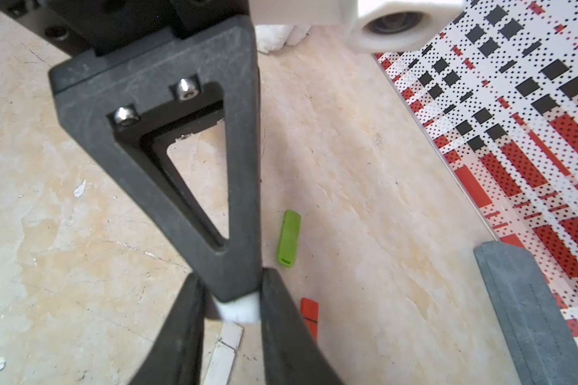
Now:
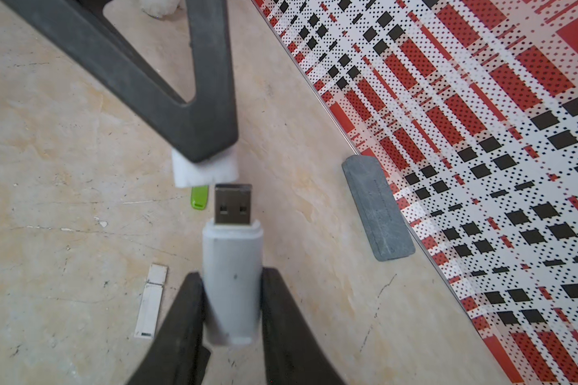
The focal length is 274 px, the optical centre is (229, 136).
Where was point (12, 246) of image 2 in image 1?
[100, 259]
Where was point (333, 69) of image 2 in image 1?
[465, 124]
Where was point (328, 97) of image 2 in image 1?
[453, 157]
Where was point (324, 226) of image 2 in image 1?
[446, 330]
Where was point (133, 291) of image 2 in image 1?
[202, 346]
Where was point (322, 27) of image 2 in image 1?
[453, 74]
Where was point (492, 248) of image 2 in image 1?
out of view
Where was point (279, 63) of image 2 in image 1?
[391, 110]
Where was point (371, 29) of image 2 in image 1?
[530, 81]
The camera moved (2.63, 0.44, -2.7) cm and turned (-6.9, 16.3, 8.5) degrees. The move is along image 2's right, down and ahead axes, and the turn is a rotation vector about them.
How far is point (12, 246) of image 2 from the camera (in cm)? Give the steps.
In image 1: (100, 259)
Lens distortion: small, but non-square pixels can throw off triangulation
Depth by eye: about 24.2 cm
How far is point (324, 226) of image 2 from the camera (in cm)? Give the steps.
In image 1: (446, 330)
Lens distortion: small, but non-square pixels can throw off triangulation
Depth by eye: about 41.7 cm
